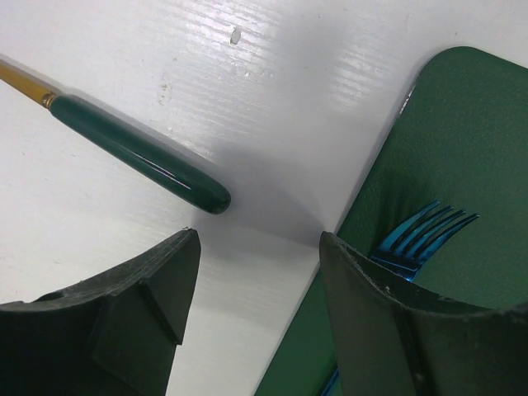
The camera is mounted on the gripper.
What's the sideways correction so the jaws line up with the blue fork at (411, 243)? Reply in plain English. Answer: The lateral offset of the blue fork at (411, 243) from the gripper fingertips is 2.7 inches right.
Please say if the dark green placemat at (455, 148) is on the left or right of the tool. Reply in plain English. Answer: From the hand's current position, the dark green placemat at (455, 148) is to the right.
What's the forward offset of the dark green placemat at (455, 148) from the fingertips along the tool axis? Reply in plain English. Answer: Only counting the approach direction, the dark green placemat at (455, 148) is forward of the fingertip plane by 0.6 inches.
